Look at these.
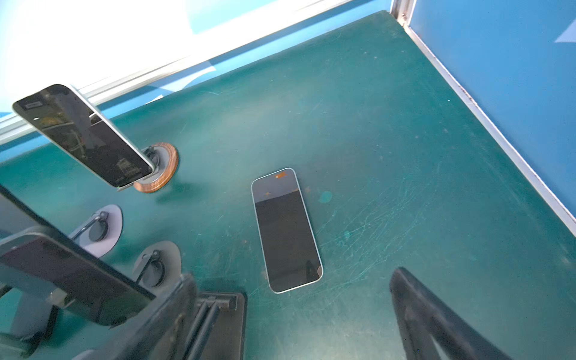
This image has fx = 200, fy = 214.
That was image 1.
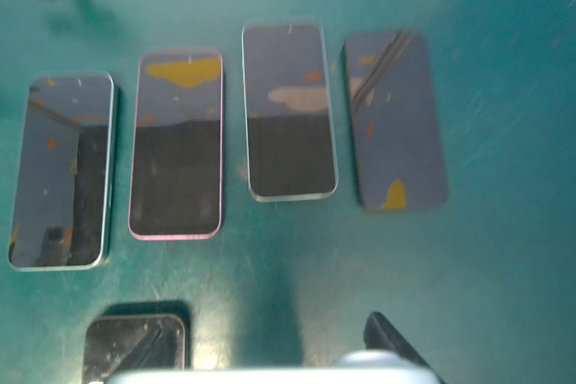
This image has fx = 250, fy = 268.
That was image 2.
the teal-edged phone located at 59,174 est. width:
3 inches.
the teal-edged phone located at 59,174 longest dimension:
6 inches.
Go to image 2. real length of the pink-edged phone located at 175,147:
6 inches.
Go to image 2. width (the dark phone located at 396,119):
3 inches.
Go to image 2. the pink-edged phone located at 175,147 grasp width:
3 inches.
